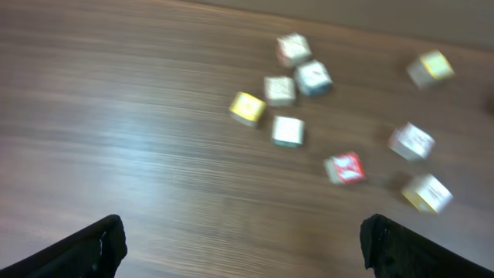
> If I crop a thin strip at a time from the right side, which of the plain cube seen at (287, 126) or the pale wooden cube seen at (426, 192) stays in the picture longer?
the plain cube
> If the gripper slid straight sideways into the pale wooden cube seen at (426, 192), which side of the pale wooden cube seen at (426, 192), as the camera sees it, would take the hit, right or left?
left
